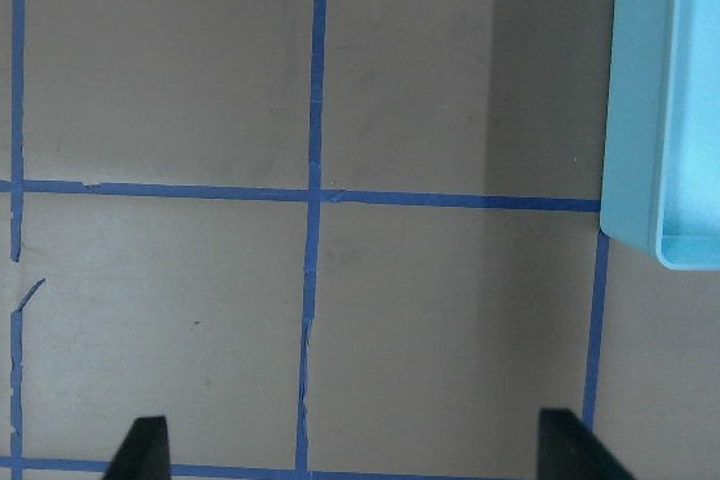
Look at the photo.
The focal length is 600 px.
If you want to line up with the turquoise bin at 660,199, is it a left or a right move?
My answer: right.
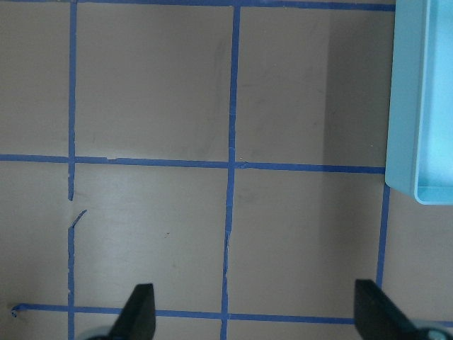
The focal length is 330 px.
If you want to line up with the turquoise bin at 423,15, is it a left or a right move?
My answer: right.
